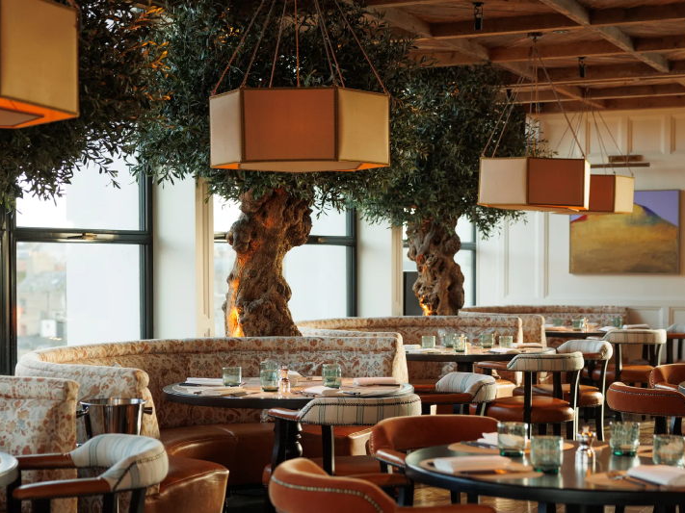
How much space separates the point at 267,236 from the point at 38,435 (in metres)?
3.20

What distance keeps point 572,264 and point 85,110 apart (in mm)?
8768

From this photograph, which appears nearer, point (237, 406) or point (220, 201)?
point (237, 406)

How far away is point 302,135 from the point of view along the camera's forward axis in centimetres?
436

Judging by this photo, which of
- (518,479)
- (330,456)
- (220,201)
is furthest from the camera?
(220,201)

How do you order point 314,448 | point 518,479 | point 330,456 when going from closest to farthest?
point 518,479 < point 330,456 < point 314,448

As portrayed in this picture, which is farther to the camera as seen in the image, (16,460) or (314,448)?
(314,448)

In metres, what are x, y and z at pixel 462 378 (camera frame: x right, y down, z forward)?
(0.68, 0.69, 5.19)

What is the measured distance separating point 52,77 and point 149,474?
1.29 metres

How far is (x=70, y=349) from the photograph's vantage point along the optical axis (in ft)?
17.2

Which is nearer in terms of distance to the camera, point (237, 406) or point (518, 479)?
point (518, 479)

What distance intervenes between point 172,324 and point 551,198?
316 centimetres

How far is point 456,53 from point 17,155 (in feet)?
18.2

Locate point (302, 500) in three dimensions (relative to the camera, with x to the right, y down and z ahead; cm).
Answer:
(-12, 72, 272)

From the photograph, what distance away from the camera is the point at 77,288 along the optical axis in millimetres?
7081

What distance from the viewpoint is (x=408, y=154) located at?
23.2 feet

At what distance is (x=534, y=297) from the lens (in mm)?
12223

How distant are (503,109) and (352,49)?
127 inches

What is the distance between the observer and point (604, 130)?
1185 centimetres

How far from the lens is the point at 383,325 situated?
839 centimetres

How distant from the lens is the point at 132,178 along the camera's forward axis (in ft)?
24.2

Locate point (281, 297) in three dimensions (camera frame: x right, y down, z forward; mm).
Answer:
(-451, 308, 6876)

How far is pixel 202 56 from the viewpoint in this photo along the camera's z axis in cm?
602
